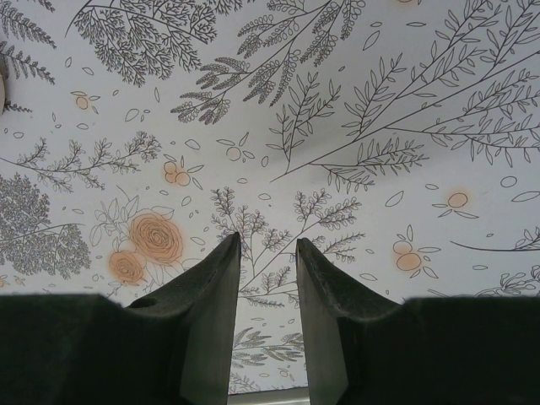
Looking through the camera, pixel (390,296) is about 20 cm away.
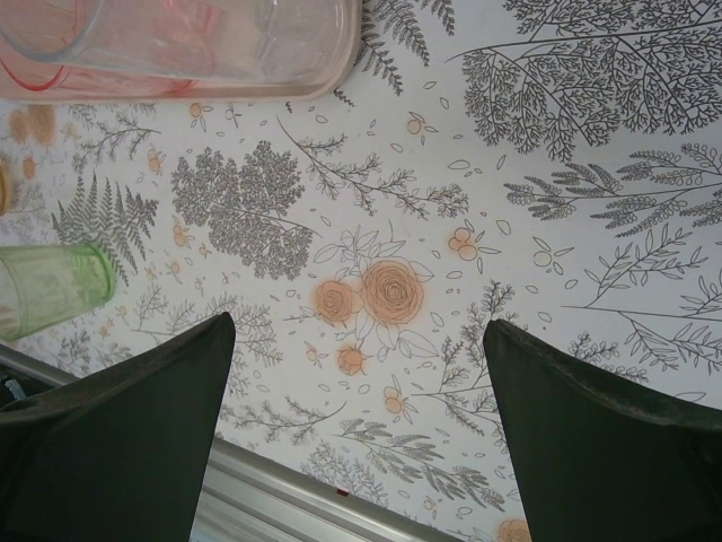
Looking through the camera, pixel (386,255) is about 26 cm away.
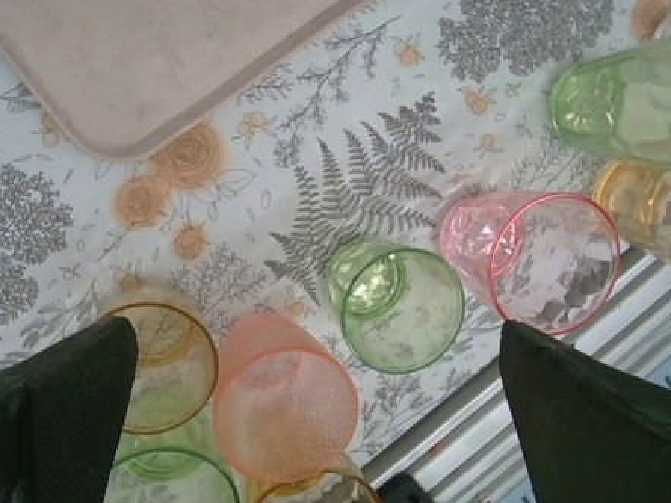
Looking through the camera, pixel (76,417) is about 11 cm away.
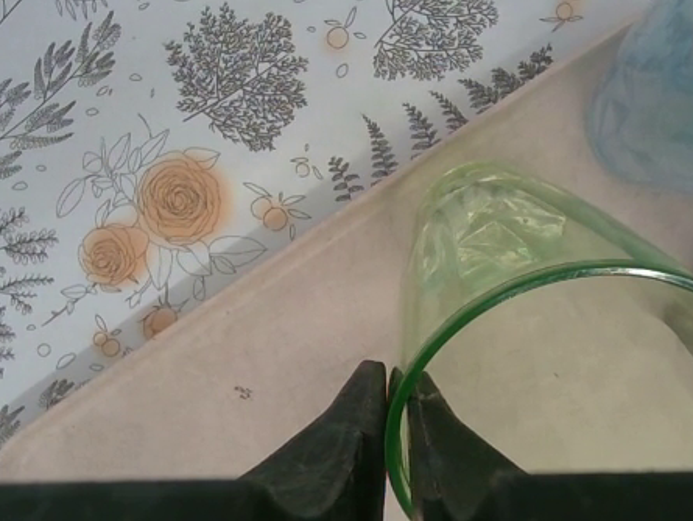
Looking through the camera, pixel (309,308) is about 27 cm away.
